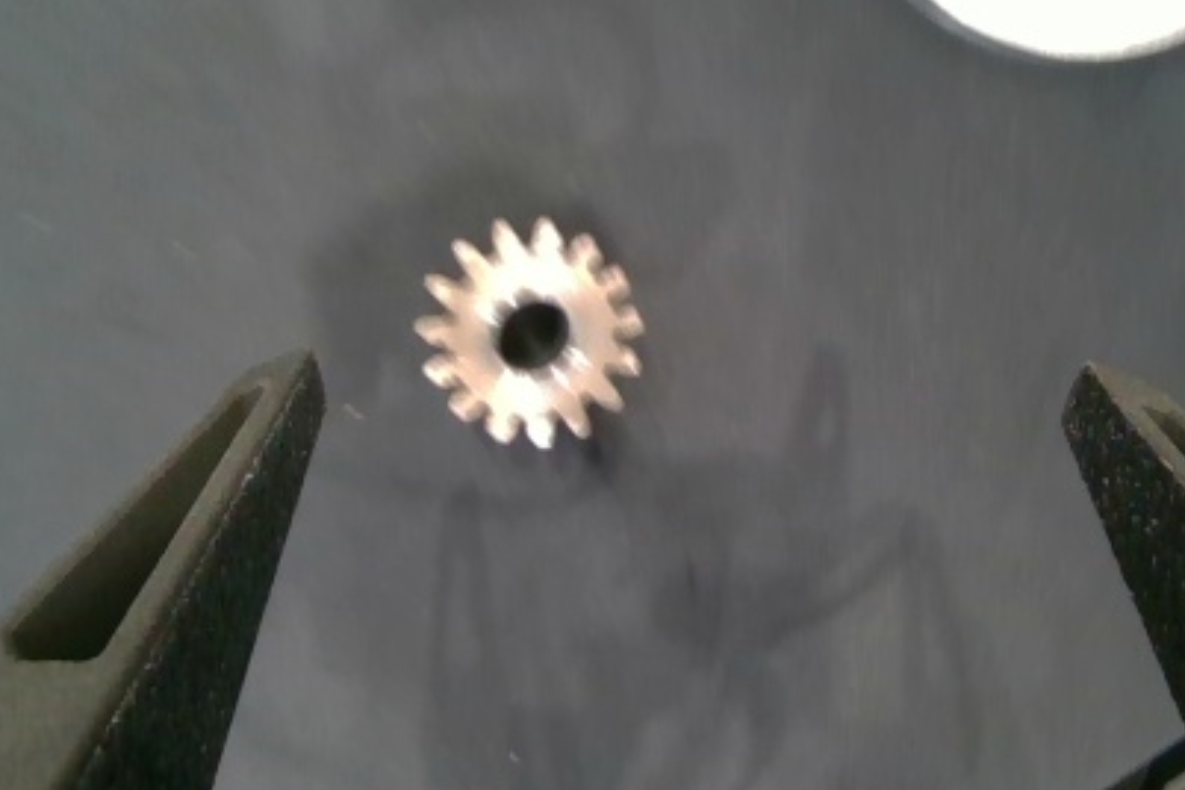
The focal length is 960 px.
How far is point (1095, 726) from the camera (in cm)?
25.7
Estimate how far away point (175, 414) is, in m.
0.201
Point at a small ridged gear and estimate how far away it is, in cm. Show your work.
Pixel: (552, 272)
Endpoints: (420, 333), (638, 333)
Span in pixels = 638 - 420 = 218 px
Actual span ≈ 4.3 cm
Distance from the camera = focal length * actual span / span in pixels = 960 * 4.3 / 218 = 18.9 cm
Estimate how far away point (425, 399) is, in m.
0.210
